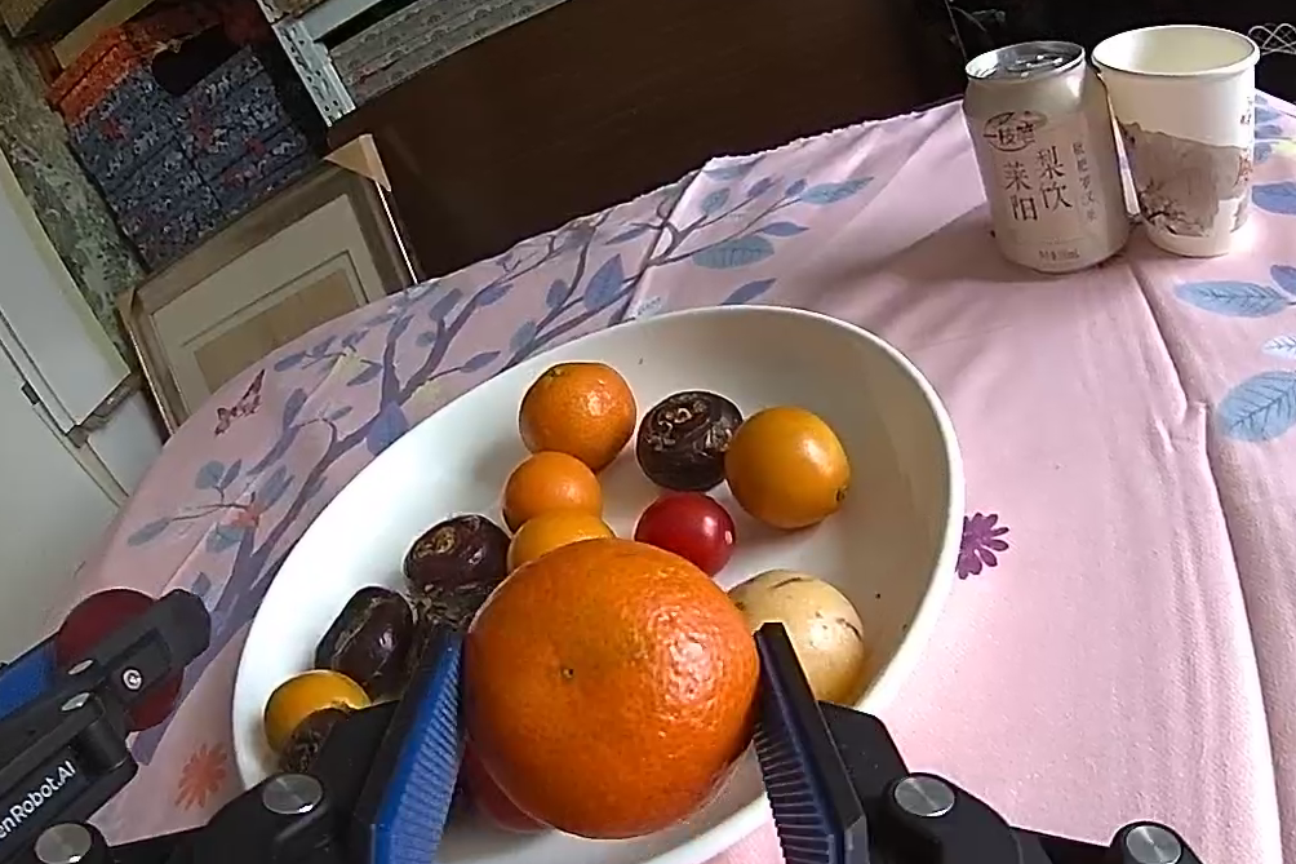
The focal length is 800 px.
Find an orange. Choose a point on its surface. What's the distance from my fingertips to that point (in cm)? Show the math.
Where the fingertips would meet: pixel (619, 664), depth ~ 12.9 cm
Orange: pixel (609, 668), depth ~ 9.9 cm
Forward = object depth - fingertip depth = 9.9 - 12.9 = -3.0 cm
Right of the fingertips ~ -0.1 cm
Down from the fingertips ~ -0.8 cm
Straight-line distance = sqrt(forward**2 + right**2 + down**2) = sqrt((-3.0)**2 + (-0.1)**2 + (-0.8)**2) = 3.1 cm
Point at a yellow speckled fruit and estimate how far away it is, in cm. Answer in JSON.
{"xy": [309, 691], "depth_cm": 21.9}
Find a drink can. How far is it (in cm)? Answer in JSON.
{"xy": [1041, 125], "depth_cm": 26.0}
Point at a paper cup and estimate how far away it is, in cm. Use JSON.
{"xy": [1176, 84], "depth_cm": 21.5}
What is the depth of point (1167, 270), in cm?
26.3
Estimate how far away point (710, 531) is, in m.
0.234
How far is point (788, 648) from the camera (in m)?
0.110
